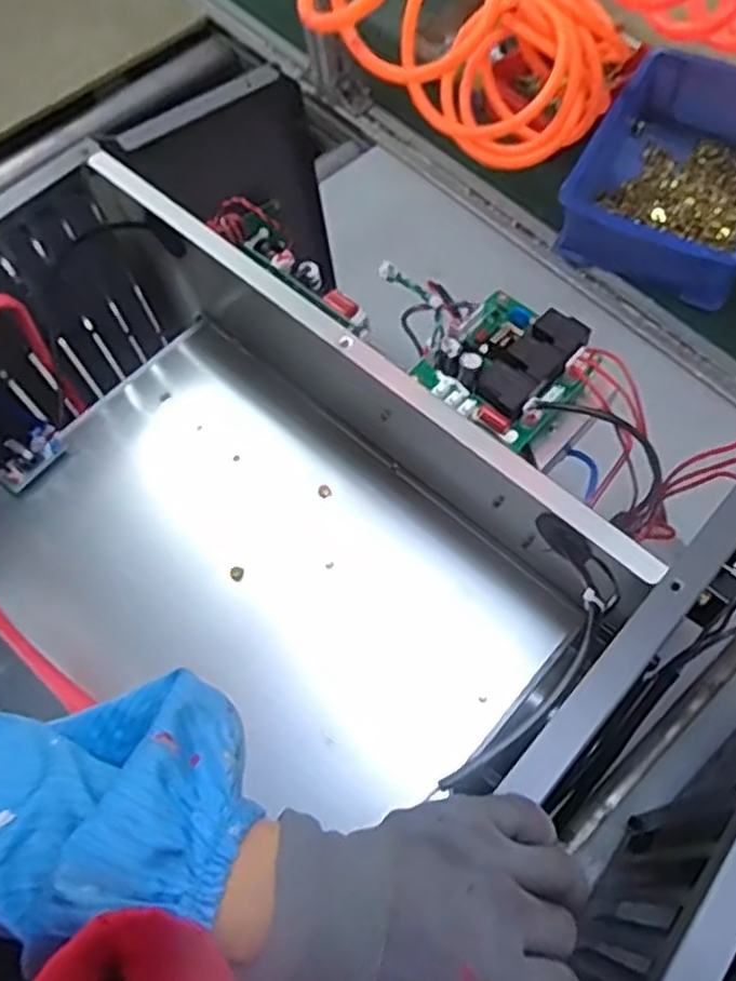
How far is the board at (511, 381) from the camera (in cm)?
50.5
